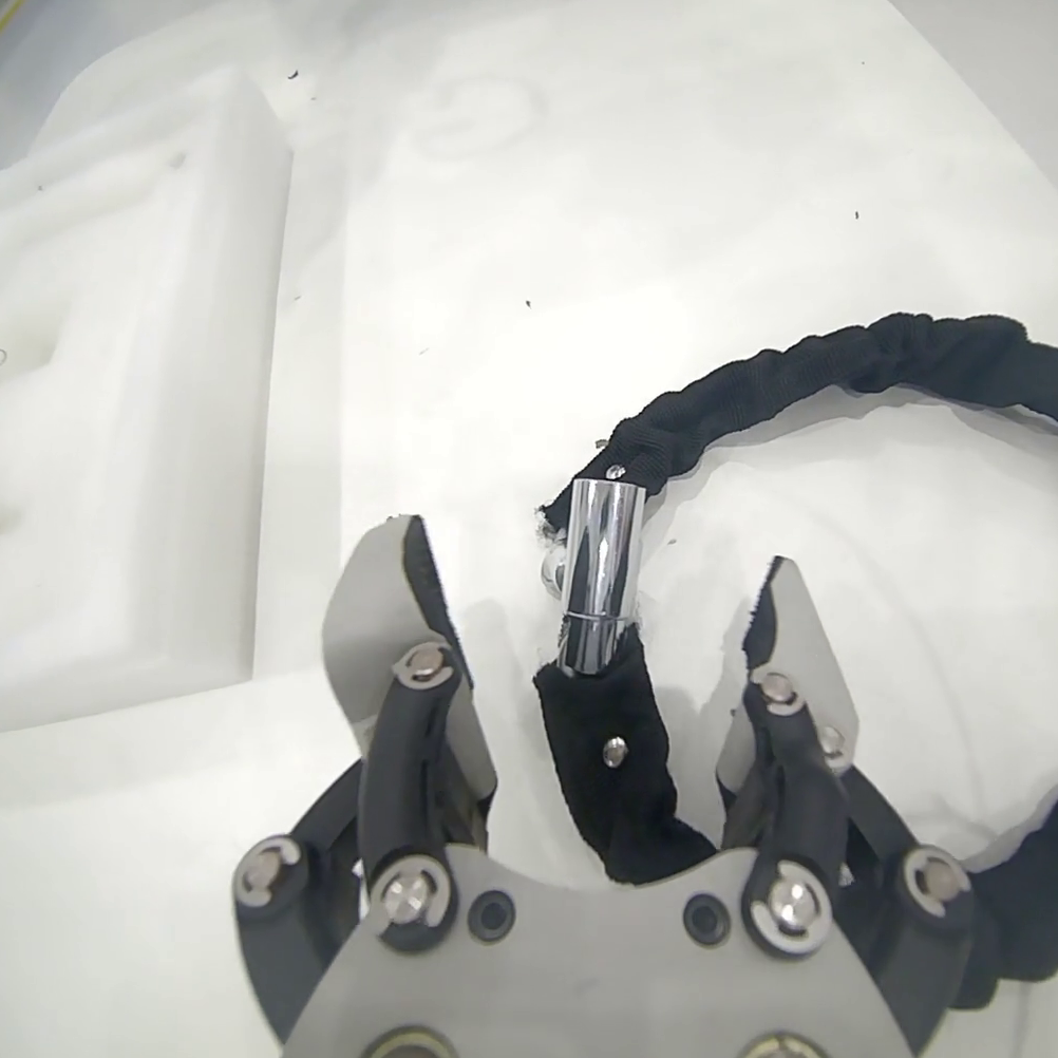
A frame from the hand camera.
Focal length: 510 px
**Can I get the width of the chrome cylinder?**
About 0.7 inches.

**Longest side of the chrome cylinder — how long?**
About 1.8 inches.

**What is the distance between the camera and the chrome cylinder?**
About 4.5 inches.

